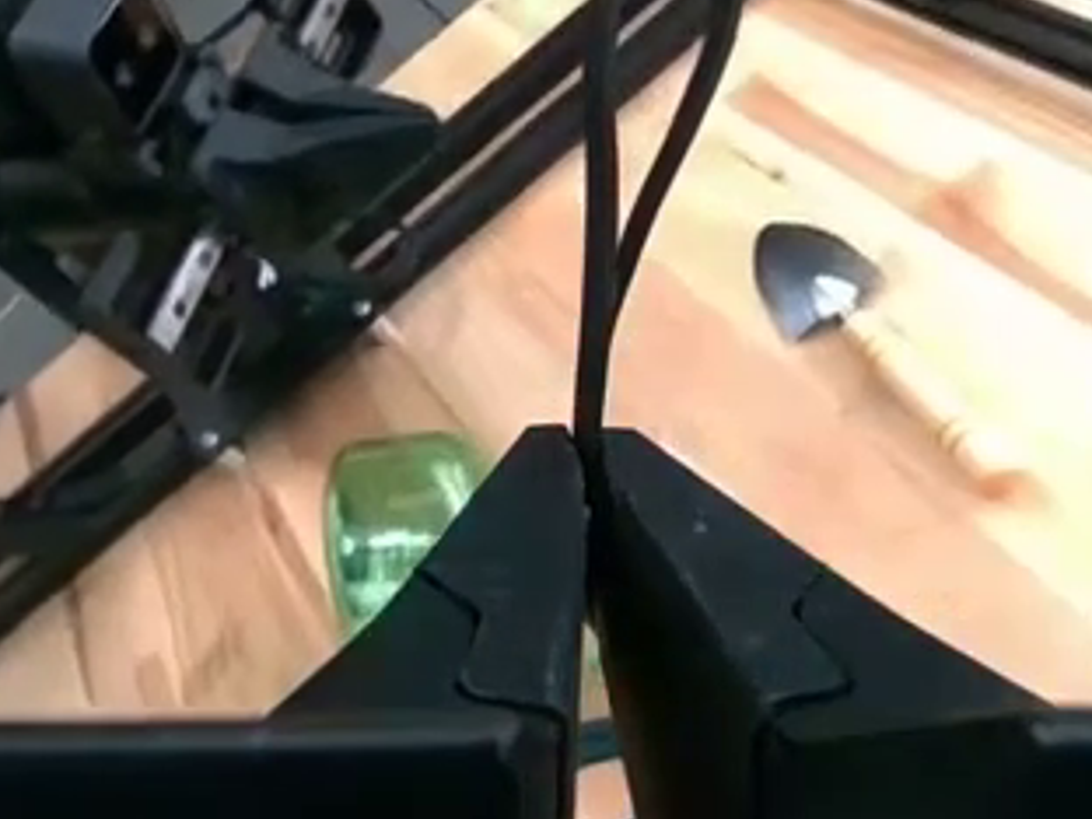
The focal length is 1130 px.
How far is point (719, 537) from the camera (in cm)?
7.9
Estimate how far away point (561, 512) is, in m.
0.084
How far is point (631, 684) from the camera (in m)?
0.084
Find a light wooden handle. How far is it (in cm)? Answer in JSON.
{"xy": [985, 449], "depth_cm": 42.4}
